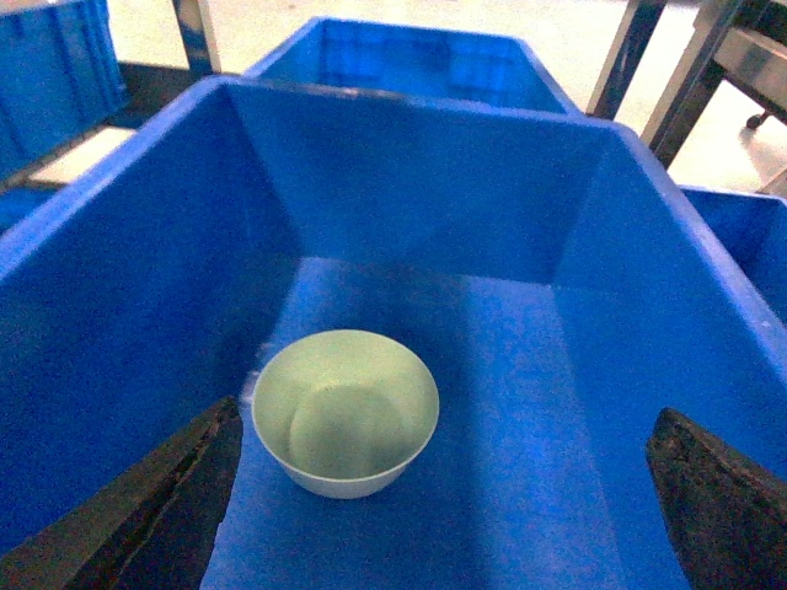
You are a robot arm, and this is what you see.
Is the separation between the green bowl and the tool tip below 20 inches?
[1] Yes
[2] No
1
